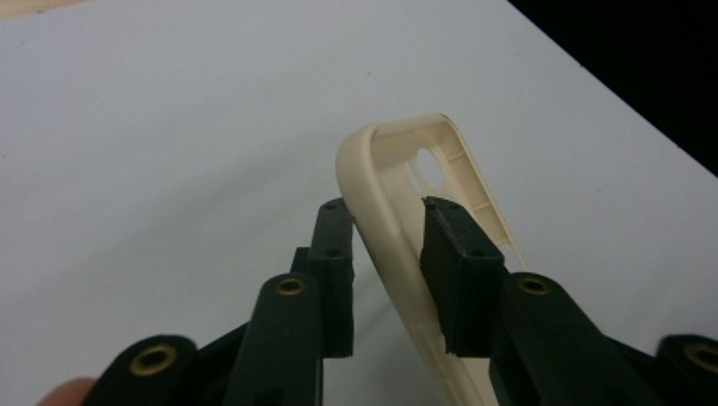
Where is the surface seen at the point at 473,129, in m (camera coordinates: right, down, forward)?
(0.093, -0.060, 0.298)

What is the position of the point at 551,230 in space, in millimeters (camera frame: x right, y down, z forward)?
(143, 20, 272)

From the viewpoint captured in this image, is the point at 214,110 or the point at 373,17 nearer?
the point at 214,110

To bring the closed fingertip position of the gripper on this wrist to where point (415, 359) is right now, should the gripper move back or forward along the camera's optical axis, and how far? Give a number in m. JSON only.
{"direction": "forward", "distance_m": 0.089}

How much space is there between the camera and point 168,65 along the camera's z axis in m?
0.245

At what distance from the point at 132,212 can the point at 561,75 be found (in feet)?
1.281

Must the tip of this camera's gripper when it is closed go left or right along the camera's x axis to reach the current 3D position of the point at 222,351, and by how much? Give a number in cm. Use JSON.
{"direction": "left", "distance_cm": 3.4}

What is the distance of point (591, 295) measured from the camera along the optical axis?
0.839ft

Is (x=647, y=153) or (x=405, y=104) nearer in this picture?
(x=405, y=104)

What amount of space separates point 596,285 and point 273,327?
27.5cm

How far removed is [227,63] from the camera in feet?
0.853

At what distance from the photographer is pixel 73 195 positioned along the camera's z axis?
0.627 feet

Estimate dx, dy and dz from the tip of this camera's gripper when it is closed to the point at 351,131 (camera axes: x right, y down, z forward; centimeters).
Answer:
(-1.5, -5.9, 15.0)

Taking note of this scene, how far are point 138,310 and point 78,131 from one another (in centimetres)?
11.1

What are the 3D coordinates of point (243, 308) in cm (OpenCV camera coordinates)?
(-6.0, 5.4, 18.9)

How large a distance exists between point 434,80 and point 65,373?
304mm

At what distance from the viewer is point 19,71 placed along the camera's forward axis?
0.700 feet

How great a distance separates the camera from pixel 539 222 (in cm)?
27.3

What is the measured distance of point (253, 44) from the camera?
0.274 metres

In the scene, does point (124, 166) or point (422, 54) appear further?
point (422, 54)

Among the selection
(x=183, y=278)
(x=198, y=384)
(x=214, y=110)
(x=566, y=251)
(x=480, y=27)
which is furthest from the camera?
(x=480, y=27)

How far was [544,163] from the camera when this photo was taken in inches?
11.92

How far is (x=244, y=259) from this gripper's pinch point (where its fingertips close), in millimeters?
116

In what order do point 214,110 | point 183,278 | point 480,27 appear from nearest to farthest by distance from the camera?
point 183,278, point 214,110, point 480,27

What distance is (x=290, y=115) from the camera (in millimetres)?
254

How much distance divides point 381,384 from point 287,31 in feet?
0.859

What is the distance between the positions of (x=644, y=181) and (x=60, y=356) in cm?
42.8
